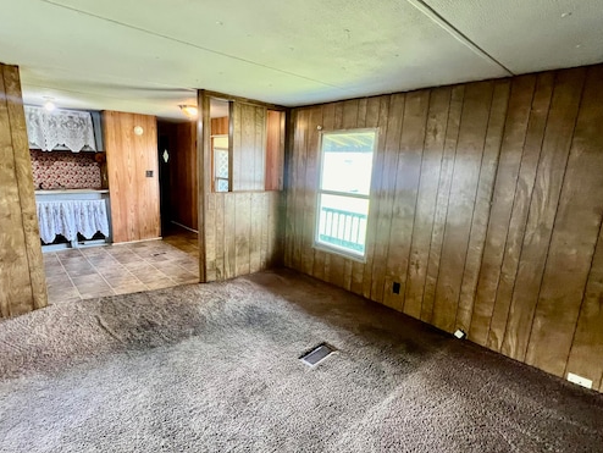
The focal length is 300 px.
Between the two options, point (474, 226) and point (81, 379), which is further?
point (474, 226)

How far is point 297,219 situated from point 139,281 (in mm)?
2174

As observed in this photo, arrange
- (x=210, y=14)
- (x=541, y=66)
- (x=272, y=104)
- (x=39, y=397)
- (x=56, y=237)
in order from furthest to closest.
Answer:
(x=56, y=237) → (x=272, y=104) → (x=541, y=66) → (x=39, y=397) → (x=210, y=14)

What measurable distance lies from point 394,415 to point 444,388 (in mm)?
496

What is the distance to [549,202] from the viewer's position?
2.31 meters

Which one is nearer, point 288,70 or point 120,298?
point 288,70

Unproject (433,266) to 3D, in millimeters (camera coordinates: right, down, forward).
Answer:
(1233, 379, 2954)

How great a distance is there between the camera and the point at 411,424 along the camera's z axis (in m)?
1.84

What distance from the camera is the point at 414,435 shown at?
1766 mm

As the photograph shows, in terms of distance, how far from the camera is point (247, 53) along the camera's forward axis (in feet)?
6.64

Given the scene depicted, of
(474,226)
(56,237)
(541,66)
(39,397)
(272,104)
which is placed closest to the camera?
(39,397)

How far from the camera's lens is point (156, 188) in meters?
5.52

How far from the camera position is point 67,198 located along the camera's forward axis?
479 cm

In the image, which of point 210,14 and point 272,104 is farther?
point 272,104

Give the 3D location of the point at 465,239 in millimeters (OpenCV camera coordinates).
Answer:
(1419, 116, 2750)

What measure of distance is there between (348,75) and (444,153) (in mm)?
1121

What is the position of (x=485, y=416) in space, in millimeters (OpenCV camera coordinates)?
(1112, 1163, 1940)

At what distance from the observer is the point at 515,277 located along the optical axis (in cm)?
251

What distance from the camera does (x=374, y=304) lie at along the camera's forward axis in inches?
134

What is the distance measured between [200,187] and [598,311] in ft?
11.6

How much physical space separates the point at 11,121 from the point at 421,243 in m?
3.81

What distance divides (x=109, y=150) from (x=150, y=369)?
4.19 m

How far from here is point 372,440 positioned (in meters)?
1.71
